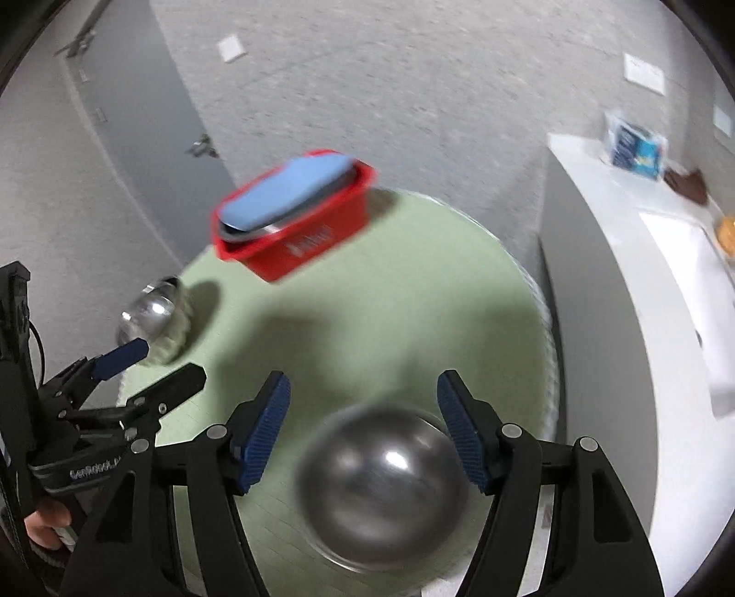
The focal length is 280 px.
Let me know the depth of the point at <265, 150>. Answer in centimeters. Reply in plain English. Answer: The estimated depth of the point at <265, 150> from the camera is 85.9cm.
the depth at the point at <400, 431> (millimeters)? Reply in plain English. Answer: The camera sees the point at <400, 431> at a depth of 170mm.
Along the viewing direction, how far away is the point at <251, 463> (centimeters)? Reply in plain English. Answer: From where the picture was taken, the point at <251, 463> is about 6.7cm away.
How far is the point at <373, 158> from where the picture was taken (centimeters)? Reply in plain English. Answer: In this image, the depth of the point at <373, 158> is roughly 81.8cm.
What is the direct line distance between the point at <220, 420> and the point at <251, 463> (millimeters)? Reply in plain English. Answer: In the real scene, the point at <220, 420> and the point at <251, 463> are separated by 228mm, point to point.
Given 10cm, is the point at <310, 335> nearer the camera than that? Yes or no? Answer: no
